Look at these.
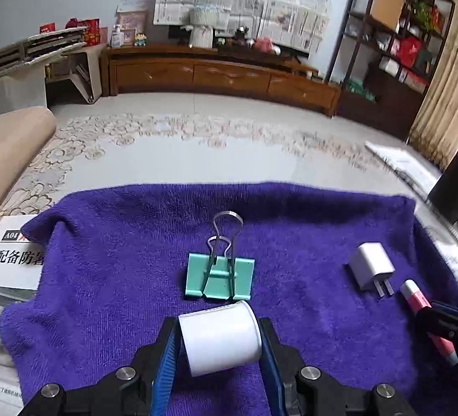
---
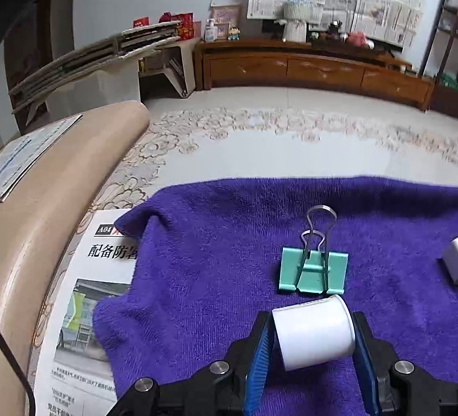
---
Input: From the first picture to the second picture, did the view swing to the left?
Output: yes
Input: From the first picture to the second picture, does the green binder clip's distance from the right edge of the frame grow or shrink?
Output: shrink
